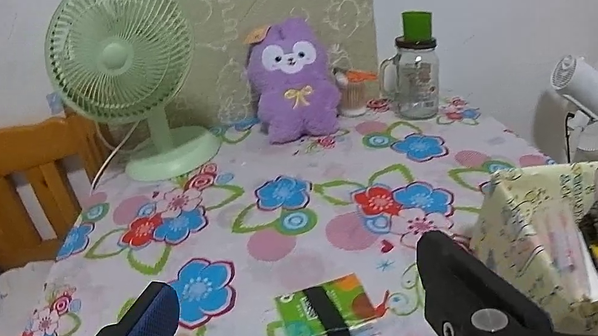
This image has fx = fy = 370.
- So that the arms' paths don't cross, which object should the left-hand arm in the image handle, the purple plush toy or the green desk fan? Return JSON.
- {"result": "the green desk fan"}
- Would cropping away the left half of the photo leave the green desk fan in it? Return JSON.
- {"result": "no"}
- Would the purple plush toy need a longer hook than the green desk fan to pull it in to the camera? Return JSON.
- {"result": "yes"}
